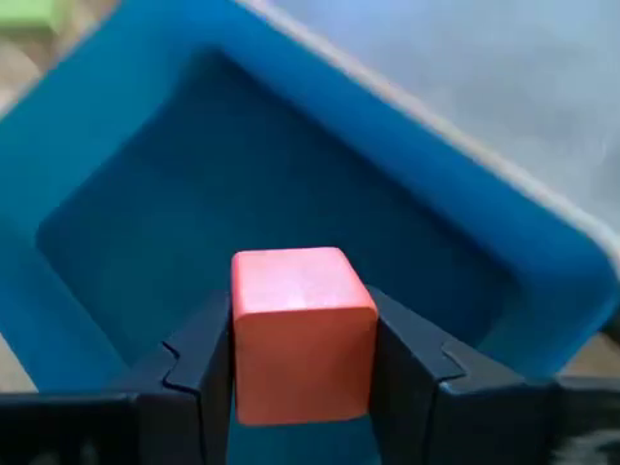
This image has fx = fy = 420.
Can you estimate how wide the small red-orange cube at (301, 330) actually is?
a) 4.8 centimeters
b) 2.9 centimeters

b) 2.9 centimeters

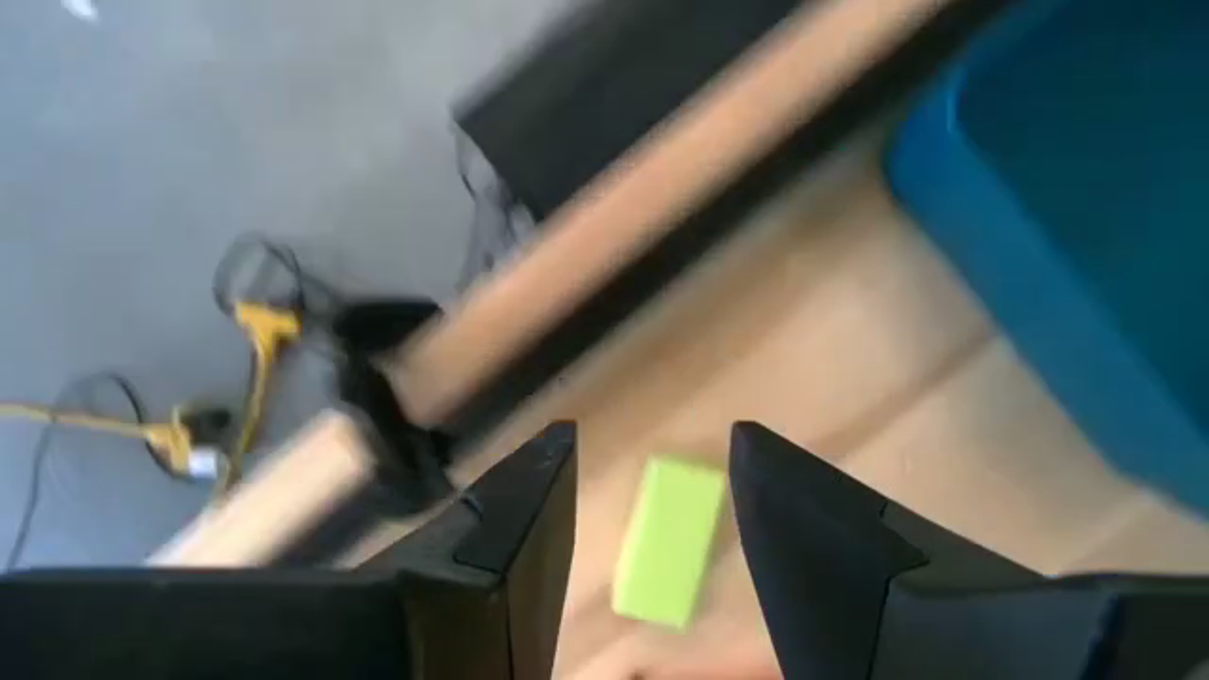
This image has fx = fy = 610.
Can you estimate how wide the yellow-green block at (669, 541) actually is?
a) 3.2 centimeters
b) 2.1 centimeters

a) 3.2 centimeters

